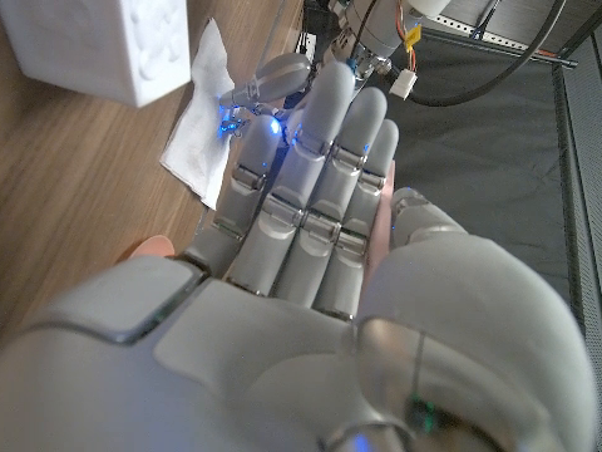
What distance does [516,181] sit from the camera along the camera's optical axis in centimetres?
75.2

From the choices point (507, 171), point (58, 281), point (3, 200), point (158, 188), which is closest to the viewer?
point (3, 200)

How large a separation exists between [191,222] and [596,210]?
179.5 cm

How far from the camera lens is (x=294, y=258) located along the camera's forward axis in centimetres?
10.3

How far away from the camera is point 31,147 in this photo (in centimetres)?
14.3

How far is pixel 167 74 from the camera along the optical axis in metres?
0.147

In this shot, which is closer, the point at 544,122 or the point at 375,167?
the point at 375,167

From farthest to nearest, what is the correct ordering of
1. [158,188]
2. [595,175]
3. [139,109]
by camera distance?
[595,175]
[158,188]
[139,109]

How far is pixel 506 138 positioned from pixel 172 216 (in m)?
0.899

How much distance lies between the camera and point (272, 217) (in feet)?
0.332

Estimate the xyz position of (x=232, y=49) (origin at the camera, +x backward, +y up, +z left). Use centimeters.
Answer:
(-36.4, 20.6, 8.6)

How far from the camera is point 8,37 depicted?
4.83 inches

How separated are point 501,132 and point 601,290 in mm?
1035

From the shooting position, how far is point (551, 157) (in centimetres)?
78.0

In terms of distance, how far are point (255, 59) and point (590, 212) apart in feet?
5.567

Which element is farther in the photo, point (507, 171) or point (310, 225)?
point (507, 171)

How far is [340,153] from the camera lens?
4.20 inches

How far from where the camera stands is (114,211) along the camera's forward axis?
213 mm

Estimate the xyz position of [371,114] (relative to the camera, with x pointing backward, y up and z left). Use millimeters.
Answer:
(-105, 38, -27)

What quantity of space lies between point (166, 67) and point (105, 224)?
0.395 ft

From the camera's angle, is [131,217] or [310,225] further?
[131,217]

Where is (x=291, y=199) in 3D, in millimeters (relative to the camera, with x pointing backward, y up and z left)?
(-103, 9, 3)

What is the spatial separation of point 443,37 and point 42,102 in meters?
1.085
